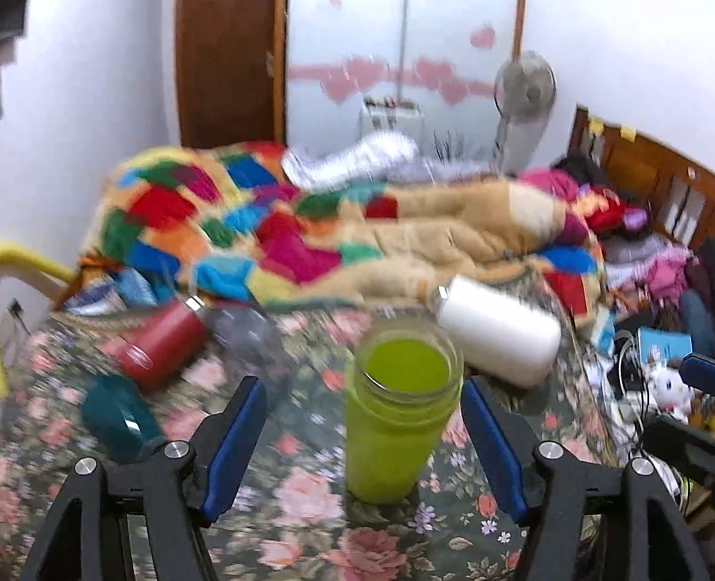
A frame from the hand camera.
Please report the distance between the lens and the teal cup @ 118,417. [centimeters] 22.7 cm
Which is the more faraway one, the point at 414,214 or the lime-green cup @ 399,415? the point at 414,214
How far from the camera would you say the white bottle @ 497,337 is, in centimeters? 31.0 cm
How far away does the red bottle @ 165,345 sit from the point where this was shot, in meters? 0.315 m
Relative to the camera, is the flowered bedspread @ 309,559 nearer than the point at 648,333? yep
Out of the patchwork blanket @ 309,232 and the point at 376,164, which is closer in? the patchwork blanket @ 309,232
